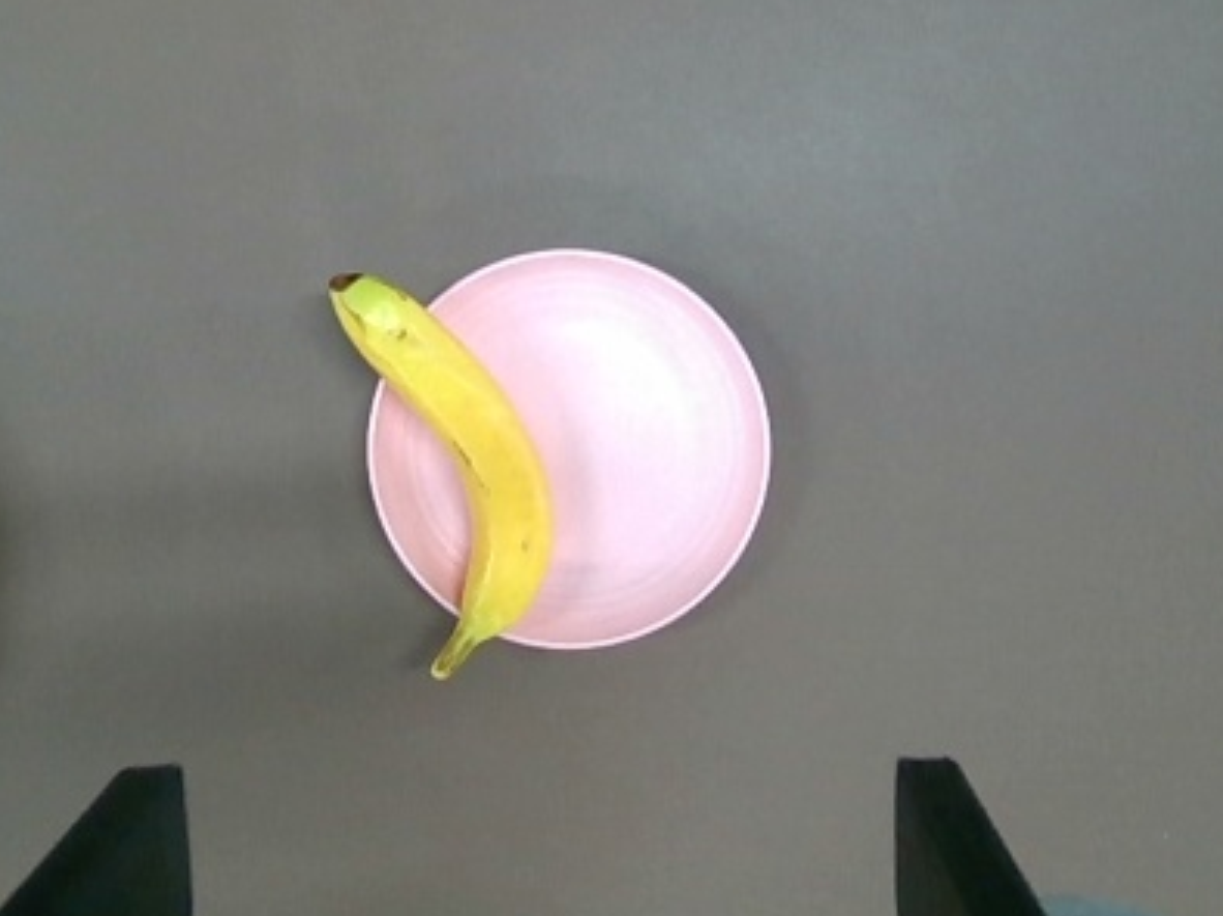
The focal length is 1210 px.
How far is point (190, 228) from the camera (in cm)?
60.3
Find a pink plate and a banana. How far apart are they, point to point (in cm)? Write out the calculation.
Pink plate: at (631, 386), depth: about 60.9 cm
Banana: at (405, 343), depth: about 54.7 cm
Offset in the image plane: about 10.6 cm
Depth offset = 60.9 - 54.7 = 6.2 cm
Distance = sqrt(offset in the image plane^2 + depth offset^2) = sqrt(10.6^2 + 6.2^2) = 12.3 cm
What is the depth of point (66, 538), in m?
0.611
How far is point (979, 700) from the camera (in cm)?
62.5
